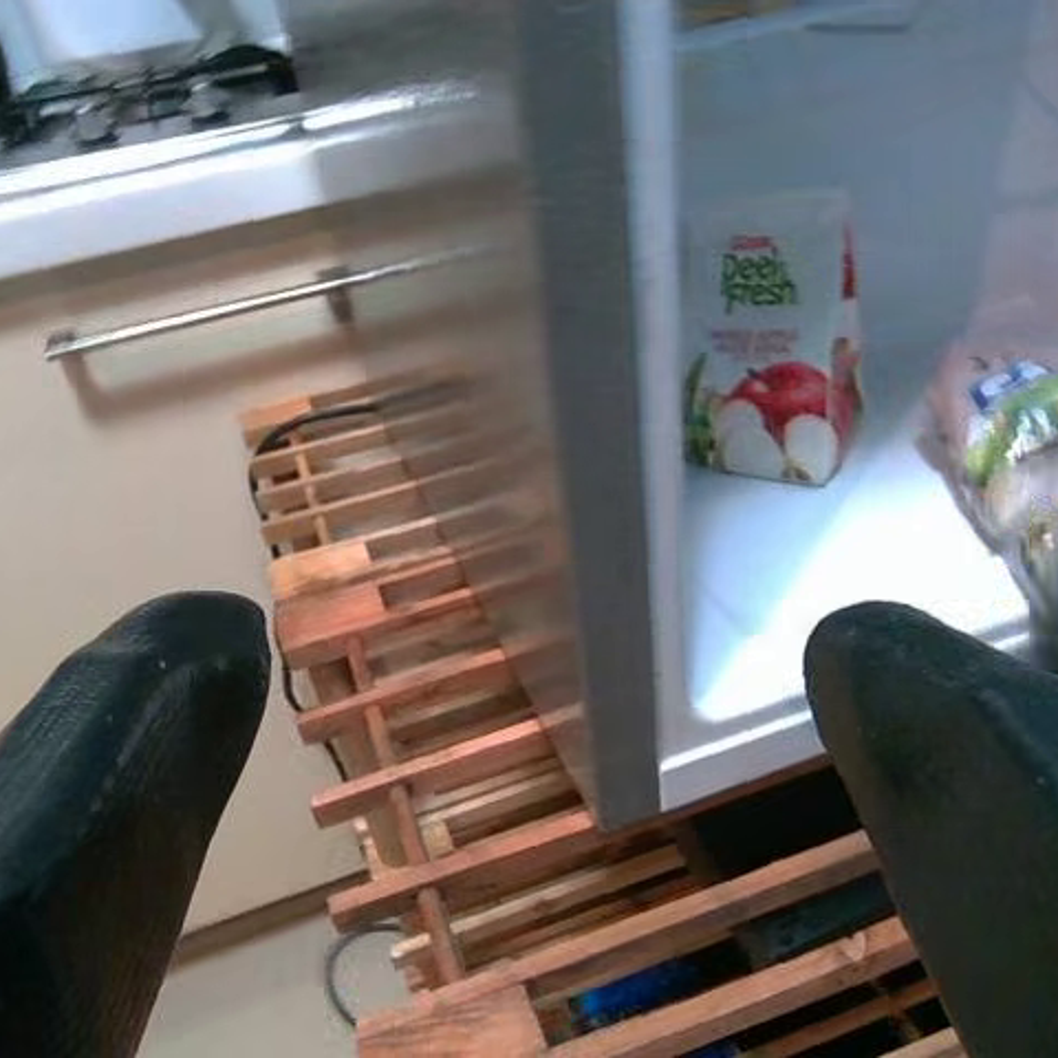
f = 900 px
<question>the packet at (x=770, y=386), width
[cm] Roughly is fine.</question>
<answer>6 centimetres.</answer>
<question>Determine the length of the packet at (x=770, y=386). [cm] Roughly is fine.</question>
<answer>11 centimetres.</answer>
